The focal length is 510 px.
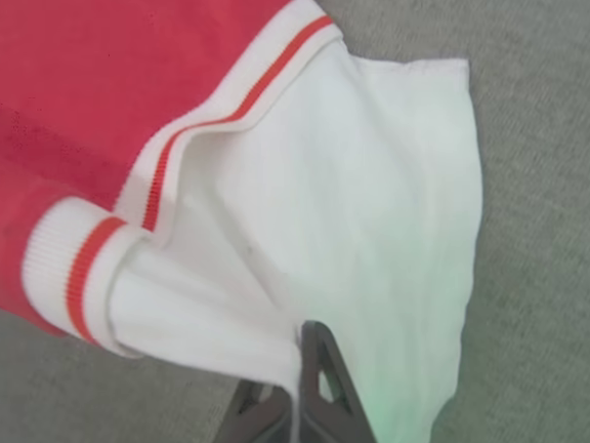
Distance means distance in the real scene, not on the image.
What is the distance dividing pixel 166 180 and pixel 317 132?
0.052m

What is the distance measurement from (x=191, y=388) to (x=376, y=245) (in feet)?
0.279

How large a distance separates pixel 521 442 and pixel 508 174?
0.086 m

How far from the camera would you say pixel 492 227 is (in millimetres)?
162

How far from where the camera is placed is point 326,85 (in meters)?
0.166

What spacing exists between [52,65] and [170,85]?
0.169 feet

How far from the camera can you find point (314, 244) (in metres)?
0.155

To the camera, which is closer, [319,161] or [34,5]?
[319,161]

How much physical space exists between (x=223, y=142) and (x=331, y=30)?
0.052 metres

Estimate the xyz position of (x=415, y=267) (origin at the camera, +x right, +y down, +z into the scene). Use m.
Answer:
(0.037, 0.014, 0.156)

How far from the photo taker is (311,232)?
0.512 ft

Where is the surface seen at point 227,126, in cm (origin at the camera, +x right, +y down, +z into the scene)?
(-2.2, -3.1, 17.0)

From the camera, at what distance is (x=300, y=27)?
17.3 centimetres

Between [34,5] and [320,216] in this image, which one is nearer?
[320,216]

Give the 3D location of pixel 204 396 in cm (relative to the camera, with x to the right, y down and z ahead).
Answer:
(-3.3, 6.3, 17.8)

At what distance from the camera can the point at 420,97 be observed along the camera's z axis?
167 millimetres

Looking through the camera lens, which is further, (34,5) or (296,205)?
(34,5)

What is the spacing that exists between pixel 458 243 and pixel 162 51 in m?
0.123

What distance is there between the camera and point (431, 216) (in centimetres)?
15.8

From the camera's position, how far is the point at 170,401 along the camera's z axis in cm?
18.0

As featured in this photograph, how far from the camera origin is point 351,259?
15.4 centimetres
